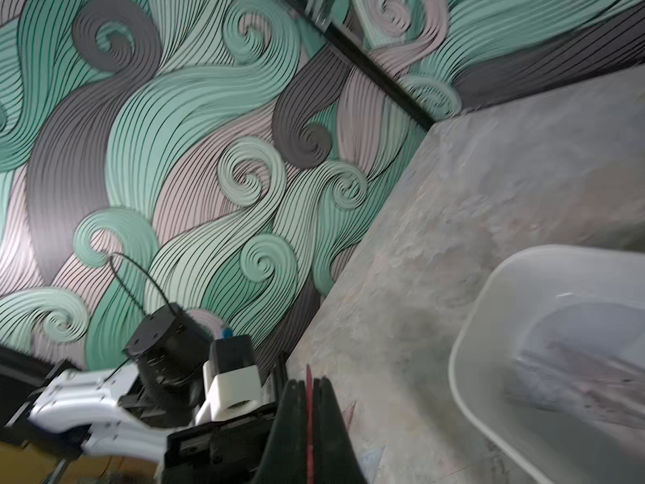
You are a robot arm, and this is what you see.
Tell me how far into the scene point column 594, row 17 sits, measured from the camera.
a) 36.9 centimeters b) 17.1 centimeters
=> a
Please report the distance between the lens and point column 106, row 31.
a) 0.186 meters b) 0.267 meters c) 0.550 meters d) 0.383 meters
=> c
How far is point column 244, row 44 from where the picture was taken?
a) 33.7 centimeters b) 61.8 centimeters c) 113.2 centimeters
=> b
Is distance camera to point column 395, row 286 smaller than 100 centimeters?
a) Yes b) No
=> a
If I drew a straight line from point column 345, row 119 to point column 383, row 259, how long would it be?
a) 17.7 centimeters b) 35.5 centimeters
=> b
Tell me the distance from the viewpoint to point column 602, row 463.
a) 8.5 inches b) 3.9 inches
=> a
